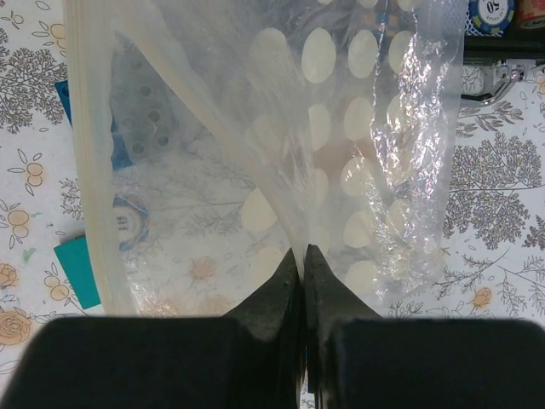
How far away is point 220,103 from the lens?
0.288 meters

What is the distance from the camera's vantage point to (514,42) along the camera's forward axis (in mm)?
262

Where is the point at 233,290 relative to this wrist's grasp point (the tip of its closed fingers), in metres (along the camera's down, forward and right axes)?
(0.050, 0.154, -0.044)

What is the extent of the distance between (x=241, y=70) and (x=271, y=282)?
0.223 metres

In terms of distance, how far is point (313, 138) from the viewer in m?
0.297

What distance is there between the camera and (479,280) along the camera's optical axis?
1.084ft

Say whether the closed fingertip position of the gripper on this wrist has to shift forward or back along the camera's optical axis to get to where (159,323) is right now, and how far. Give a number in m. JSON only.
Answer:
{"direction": "back", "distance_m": 0.113}

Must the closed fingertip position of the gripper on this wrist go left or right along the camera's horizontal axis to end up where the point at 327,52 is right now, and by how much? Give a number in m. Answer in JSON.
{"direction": "right", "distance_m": 0.029}

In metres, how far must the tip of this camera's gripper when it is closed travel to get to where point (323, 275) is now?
0.039

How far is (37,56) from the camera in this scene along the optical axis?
0.864 ft

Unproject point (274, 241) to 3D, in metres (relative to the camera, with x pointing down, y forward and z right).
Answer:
(0.030, 0.303, 0.002)

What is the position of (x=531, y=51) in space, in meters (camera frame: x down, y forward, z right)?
(-0.120, 0.268, 0.202)

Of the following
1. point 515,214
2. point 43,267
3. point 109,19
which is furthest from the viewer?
point 515,214

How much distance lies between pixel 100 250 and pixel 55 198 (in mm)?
48

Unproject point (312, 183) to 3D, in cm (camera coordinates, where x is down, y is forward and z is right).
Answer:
(-1.7, 29.8, 3.3)

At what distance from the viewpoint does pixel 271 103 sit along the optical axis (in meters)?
0.294

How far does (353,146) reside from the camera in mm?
298

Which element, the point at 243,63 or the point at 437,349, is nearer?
the point at 437,349

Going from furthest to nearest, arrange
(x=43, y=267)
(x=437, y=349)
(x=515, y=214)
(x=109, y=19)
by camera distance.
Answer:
(x=515, y=214)
(x=43, y=267)
(x=109, y=19)
(x=437, y=349)

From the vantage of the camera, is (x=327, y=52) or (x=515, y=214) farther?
(x=515, y=214)

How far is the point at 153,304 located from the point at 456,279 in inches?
10.44

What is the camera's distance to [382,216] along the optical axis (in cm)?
30.9

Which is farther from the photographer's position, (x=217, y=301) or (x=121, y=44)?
(x=217, y=301)

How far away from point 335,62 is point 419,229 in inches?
6.22

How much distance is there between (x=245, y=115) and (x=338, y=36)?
94 mm

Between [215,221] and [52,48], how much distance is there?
16.2 centimetres

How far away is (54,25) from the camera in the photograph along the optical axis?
0.262 metres
